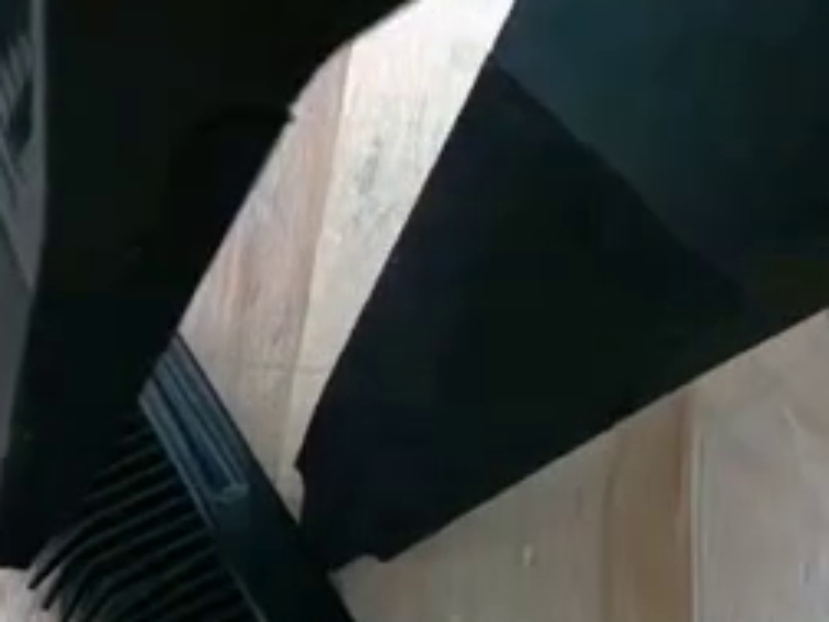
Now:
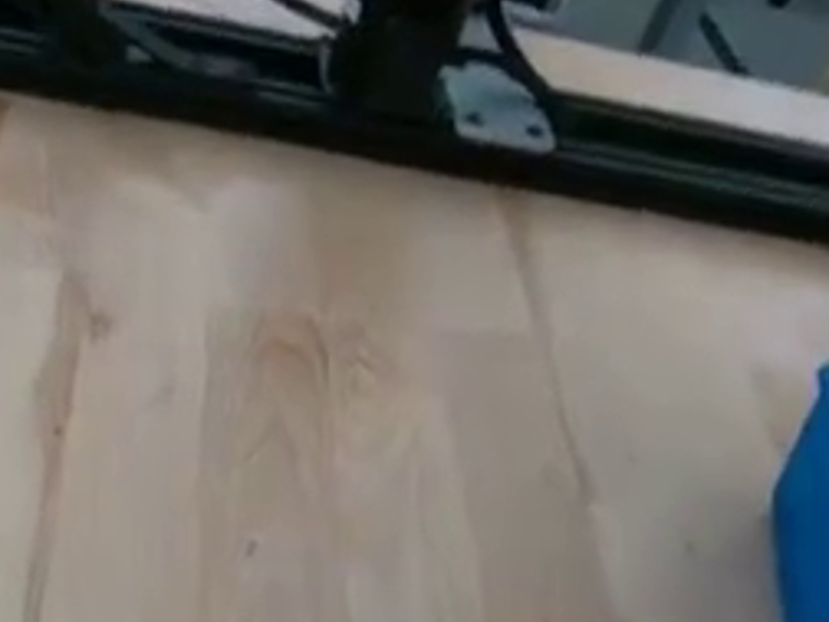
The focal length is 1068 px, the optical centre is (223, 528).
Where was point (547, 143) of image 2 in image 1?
out of view
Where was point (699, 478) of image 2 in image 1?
out of view
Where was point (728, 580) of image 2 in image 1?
out of view
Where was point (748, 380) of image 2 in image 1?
out of view
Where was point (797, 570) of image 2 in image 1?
out of view
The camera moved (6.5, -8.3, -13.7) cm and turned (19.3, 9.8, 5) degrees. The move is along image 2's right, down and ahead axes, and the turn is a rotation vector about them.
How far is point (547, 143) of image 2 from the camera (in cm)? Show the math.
In image 1: out of view, so can't triangulate
Estimated depth ≈ 52.1 cm
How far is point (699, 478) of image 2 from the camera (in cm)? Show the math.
In image 1: out of view, so can't triangulate
Estimated depth ≈ 41.3 cm
